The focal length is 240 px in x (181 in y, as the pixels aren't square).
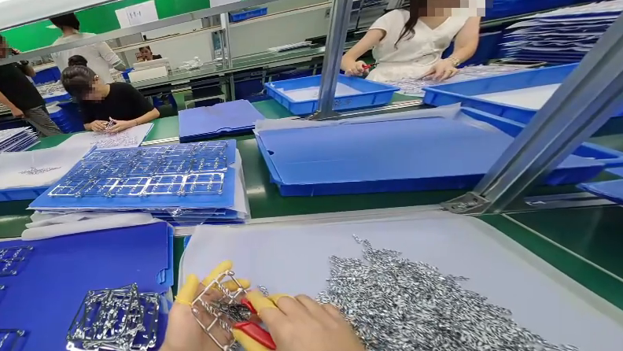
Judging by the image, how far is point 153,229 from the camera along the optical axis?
0.45 m

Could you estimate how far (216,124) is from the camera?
1.03 m

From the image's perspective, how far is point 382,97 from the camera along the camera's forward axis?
4.105ft

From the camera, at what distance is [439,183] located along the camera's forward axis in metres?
0.74

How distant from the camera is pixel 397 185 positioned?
693mm

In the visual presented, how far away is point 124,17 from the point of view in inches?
71.27

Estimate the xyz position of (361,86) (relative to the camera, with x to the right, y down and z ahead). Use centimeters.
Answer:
(19.5, -53.0, 137.9)

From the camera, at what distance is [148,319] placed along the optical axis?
0.29 meters

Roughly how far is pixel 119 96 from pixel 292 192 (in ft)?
3.81

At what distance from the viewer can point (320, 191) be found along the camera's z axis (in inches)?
25.55

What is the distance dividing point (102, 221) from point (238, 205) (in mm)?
317

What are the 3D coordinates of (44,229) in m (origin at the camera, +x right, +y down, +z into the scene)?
(-0.554, 0.174, 0.357)

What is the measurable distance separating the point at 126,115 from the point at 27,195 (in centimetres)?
81.3

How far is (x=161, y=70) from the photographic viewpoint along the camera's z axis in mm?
2570

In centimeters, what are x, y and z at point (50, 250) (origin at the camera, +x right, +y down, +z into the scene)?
(-50.2, 22.3, 34.0)

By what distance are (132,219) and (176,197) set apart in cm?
13.5

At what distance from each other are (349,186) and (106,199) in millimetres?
542
